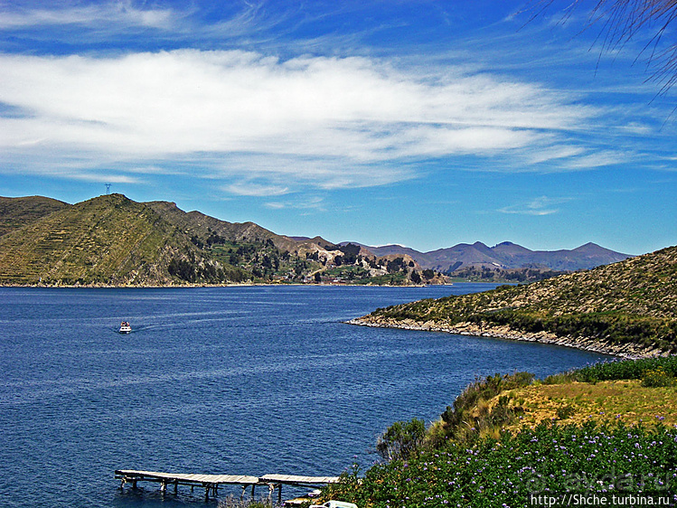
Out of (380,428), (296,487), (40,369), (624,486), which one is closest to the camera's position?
(624,486)

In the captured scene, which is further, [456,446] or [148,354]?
[148,354]

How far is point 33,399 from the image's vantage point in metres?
45.9

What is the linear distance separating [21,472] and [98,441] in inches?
216

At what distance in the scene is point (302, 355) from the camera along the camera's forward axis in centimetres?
7350

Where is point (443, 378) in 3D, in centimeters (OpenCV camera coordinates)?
(1133, 1343, 5631)

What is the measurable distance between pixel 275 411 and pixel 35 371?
34265 mm

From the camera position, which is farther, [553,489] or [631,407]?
[631,407]

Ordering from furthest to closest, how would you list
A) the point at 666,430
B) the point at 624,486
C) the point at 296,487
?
1. the point at 296,487
2. the point at 666,430
3. the point at 624,486

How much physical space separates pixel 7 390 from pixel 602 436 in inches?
2082

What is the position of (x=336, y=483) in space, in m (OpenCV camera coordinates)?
(-0.07, 8.60, 19.55)

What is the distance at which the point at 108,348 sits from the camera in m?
79.9

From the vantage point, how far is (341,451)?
32.4 meters

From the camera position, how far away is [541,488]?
13.2m

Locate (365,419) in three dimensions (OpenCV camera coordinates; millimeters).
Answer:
(2041, 12486, 39219)

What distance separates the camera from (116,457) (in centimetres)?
3167

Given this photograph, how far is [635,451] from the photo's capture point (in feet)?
44.8

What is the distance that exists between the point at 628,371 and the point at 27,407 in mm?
44225

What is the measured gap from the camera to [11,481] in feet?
92.5

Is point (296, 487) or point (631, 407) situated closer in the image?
point (631, 407)

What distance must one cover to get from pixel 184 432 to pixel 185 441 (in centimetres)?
188

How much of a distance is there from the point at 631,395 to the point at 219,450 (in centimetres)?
2382

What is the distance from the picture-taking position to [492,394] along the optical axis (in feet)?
86.6
